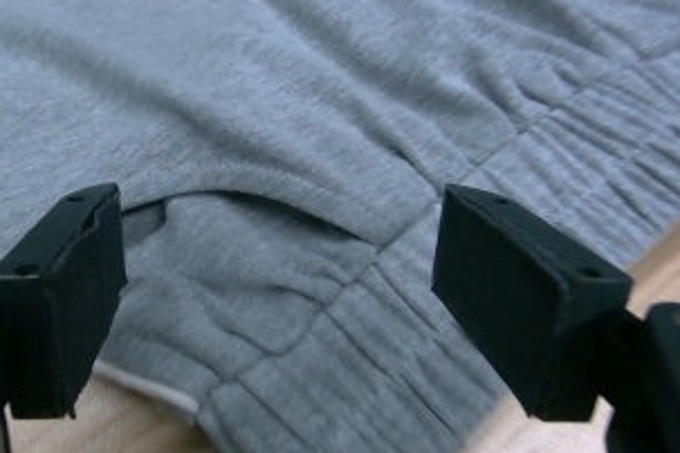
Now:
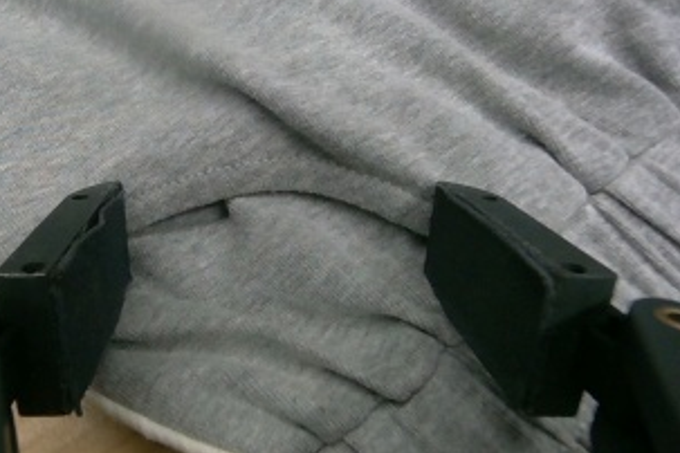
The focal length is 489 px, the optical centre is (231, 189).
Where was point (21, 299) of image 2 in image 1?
on the gripper
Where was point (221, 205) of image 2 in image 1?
moved
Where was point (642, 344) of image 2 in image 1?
on the gripper
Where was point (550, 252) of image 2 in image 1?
on the gripper
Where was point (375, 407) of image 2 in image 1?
out of view
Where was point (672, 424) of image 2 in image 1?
on the gripper
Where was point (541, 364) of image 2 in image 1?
on the gripper
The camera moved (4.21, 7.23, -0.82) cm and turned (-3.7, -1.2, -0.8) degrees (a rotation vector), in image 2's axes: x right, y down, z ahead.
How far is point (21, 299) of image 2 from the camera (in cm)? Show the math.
Match in image 1: it moves with the camera, so can't triangulate
Depth by eye ≈ 6.3 cm
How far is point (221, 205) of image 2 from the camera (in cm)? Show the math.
Match in image 1: it moved, so can't triangulate
Depth by eye ≈ 10.0 cm
